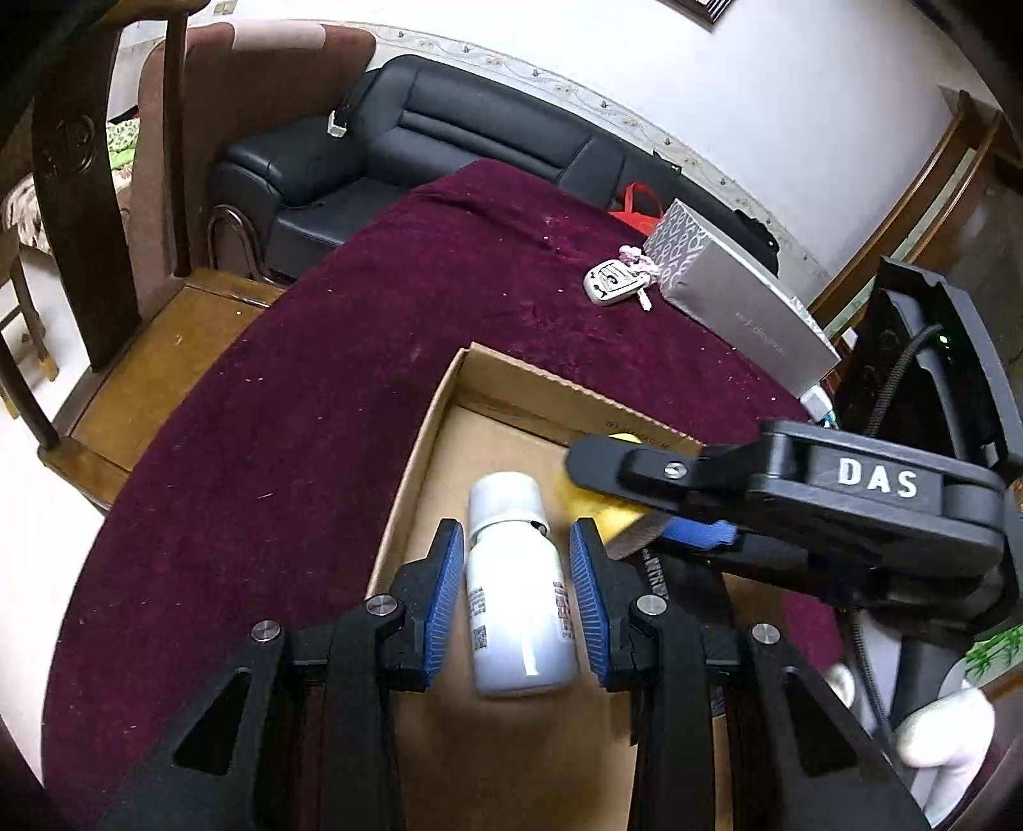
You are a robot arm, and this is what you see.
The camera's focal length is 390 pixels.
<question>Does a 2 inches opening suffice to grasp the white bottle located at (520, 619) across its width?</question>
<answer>Yes.</answer>
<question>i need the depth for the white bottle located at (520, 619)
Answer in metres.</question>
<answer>0.102</answer>
